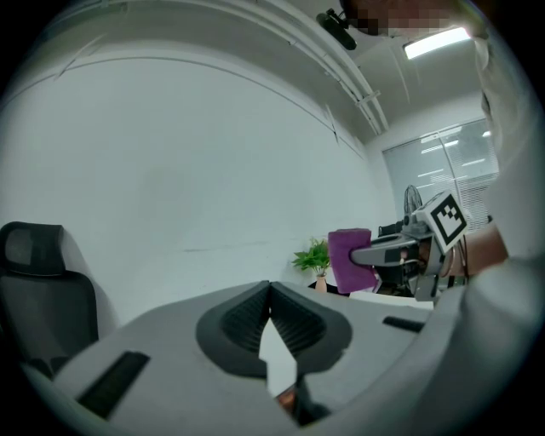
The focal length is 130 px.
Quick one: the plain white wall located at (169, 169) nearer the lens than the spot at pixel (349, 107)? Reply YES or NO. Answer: YES
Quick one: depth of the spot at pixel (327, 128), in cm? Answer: 114.3 cm
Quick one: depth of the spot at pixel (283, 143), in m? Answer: 0.703 m
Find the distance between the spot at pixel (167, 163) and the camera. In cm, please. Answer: 36.3 cm
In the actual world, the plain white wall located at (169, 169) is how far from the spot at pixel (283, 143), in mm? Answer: 608 mm
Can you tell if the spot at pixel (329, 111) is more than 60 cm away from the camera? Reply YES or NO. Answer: YES
